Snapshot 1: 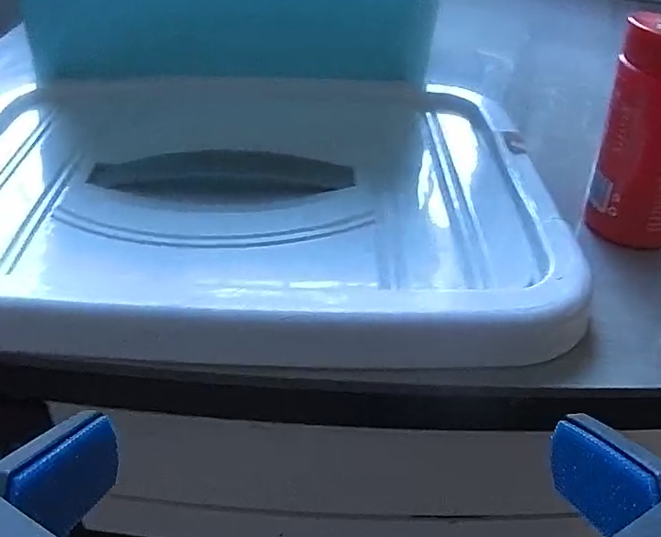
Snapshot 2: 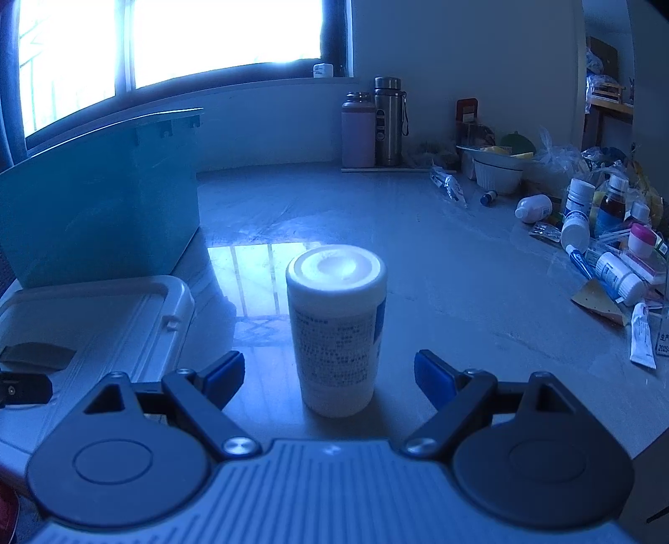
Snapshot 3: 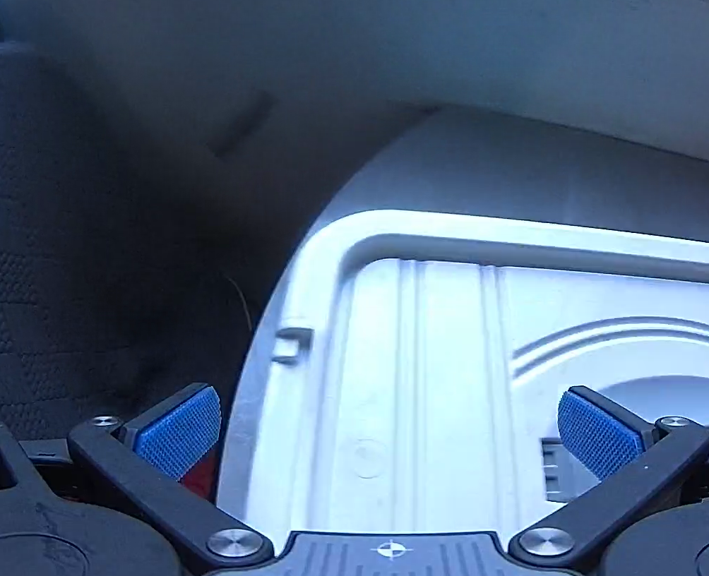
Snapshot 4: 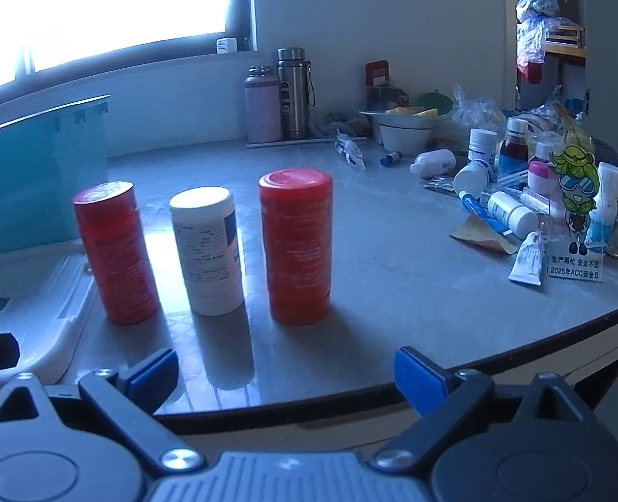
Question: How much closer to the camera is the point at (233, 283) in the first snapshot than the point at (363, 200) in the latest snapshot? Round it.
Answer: 9 inches

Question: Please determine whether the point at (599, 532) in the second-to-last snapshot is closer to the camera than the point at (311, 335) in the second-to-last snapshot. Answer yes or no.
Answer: Yes

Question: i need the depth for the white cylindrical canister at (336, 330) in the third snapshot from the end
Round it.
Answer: About 5 inches

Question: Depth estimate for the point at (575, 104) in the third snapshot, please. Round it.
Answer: About 23 inches

